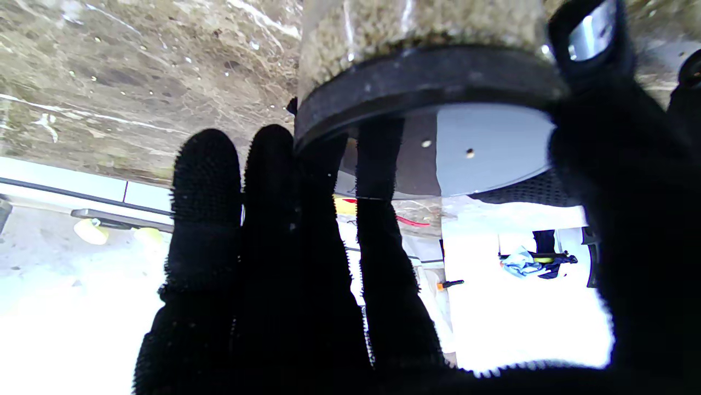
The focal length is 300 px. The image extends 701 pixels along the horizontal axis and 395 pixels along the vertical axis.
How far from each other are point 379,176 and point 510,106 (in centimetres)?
5.1

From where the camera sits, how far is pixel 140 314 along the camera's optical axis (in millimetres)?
483

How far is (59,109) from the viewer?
25.1cm

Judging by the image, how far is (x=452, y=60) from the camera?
71mm

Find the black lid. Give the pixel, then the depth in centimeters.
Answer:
(432, 82), 7.0 centimeters

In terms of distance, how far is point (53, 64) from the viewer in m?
0.193

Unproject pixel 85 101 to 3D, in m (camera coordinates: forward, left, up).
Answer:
(0.238, 0.205, 0.076)

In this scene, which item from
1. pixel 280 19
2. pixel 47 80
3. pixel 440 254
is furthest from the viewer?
pixel 440 254

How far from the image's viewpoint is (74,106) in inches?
9.60

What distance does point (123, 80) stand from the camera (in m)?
0.209

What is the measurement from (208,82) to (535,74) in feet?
0.662

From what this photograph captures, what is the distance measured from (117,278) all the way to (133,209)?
12.0 centimetres

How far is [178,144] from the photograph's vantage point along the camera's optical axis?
309mm

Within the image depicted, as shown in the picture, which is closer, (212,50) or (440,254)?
(212,50)

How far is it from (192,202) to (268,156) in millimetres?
29

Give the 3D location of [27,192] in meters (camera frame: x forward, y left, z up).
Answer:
(0.427, 0.454, 0.005)

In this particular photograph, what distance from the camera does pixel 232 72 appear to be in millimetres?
197

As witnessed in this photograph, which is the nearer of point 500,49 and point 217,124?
point 500,49
